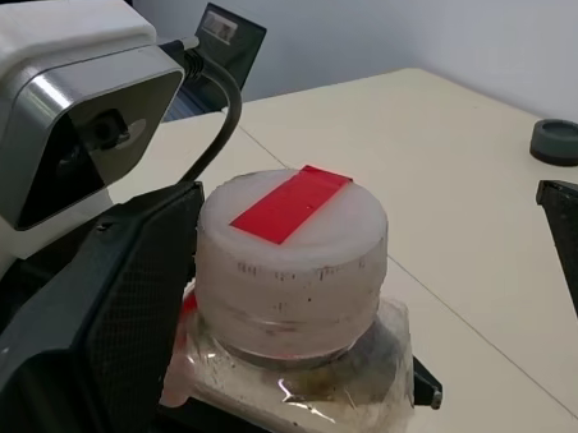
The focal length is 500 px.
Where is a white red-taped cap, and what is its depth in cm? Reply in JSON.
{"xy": [294, 299], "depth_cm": 9.0}
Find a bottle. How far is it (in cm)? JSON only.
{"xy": [294, 346], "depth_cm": 9.4}
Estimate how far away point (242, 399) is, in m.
0.09
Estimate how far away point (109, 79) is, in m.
0.10
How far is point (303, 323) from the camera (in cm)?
9.2
